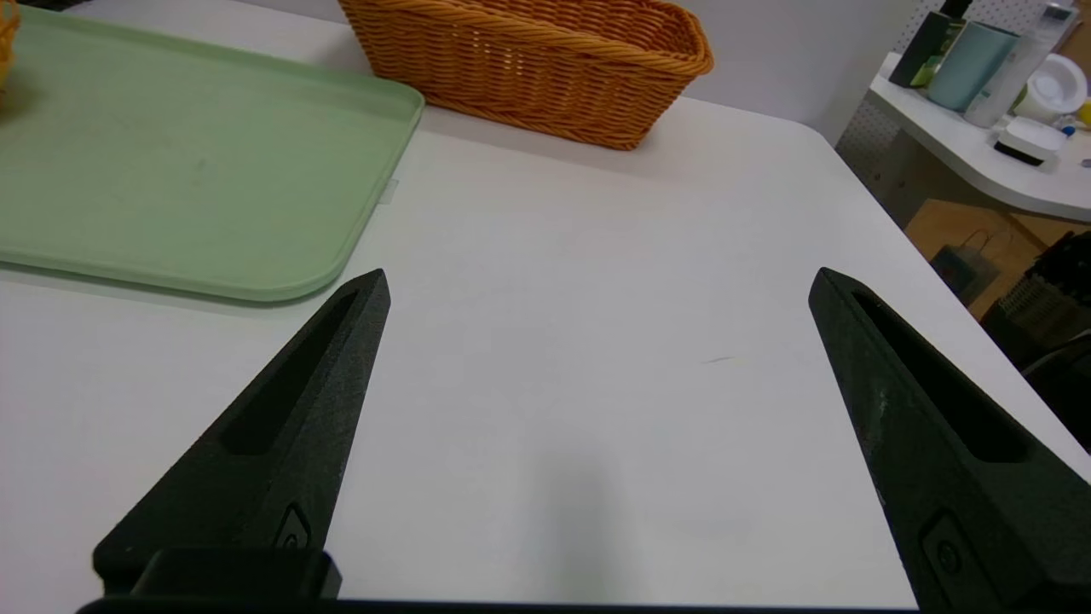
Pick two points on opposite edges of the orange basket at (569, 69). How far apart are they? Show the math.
Real size ≈ 25.0 cm
Edges: (377, 75), (698, 75)
Size in the image = 698 - 377 = 321 px
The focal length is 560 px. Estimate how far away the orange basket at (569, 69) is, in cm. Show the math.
Distance = focal length * real size / size in the image = 560 * 25.0 / 321 = 43.6 cm
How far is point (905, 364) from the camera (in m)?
0.09
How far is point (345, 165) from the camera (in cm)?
35.6
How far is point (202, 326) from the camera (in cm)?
24.0
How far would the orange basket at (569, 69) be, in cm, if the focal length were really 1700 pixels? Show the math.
Distance = focal length * real size / size in the image = 1700 * 25.0 / 321 = 132.4 cm
